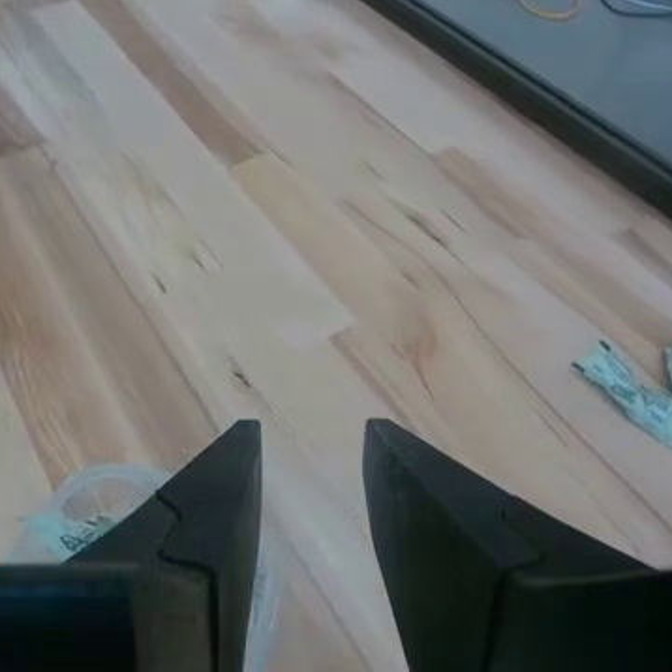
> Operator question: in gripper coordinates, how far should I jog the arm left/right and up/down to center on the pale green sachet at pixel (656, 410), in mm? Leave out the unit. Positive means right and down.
(+188, +84)
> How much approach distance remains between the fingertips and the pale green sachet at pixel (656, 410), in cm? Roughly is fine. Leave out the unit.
17
